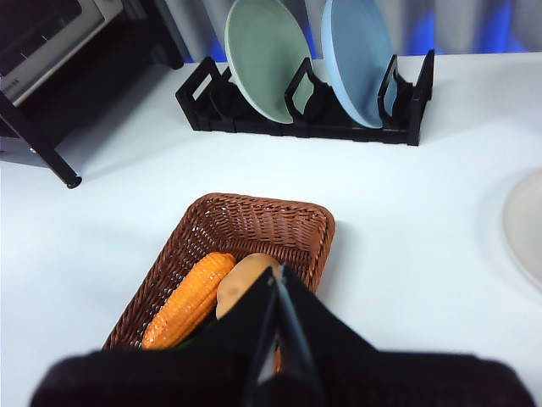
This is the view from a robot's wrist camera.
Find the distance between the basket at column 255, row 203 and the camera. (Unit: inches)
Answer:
18.1 inches
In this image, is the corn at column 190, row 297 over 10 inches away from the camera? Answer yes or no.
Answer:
yes
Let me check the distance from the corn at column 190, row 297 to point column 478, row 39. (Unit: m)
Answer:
0.611 metres
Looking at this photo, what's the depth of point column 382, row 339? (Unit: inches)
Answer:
15.4 inches
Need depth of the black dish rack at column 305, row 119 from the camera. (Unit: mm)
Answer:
606 millimetres
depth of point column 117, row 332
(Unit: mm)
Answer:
392 millimetres
